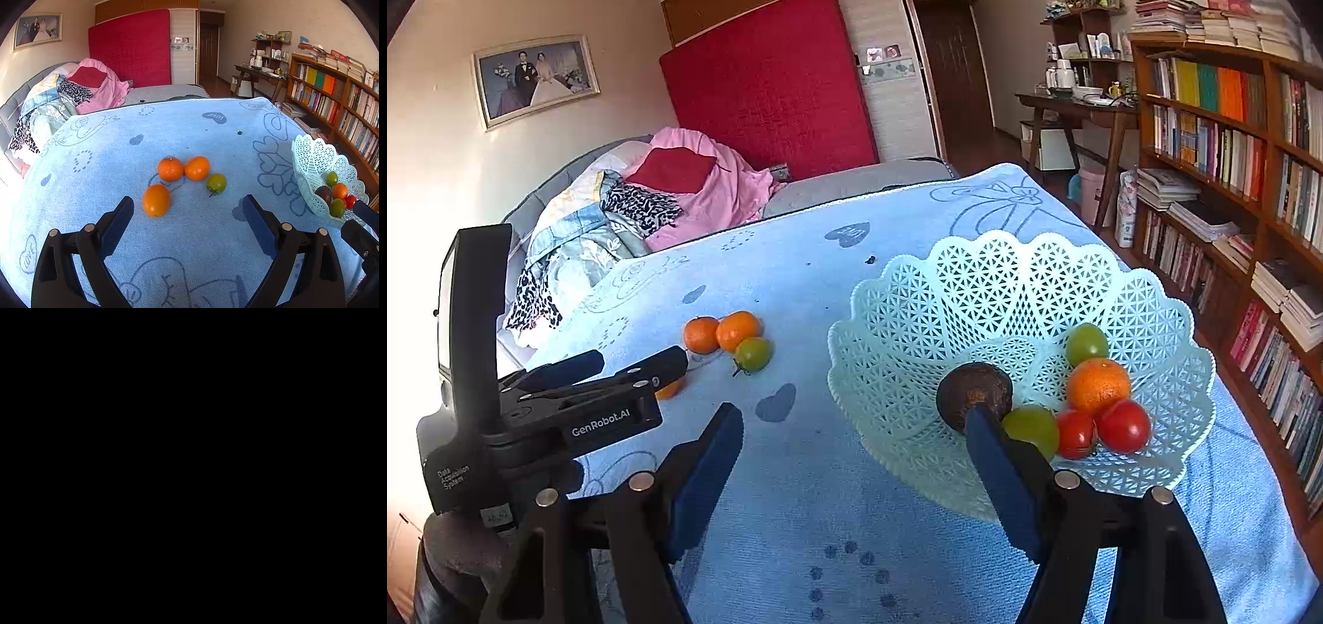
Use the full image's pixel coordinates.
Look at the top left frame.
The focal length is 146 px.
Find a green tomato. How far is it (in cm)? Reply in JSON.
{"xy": [216, 183], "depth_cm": 19.5}
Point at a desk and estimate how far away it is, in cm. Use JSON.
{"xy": [260, 73], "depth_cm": 152.0}
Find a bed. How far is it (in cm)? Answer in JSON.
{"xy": [157, 92], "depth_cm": 174.2}
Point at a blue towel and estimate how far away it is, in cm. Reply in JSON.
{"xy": [142, 133], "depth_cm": 32.4}
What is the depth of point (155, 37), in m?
2.085
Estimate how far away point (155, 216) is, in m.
0.164
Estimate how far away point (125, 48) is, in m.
2.136
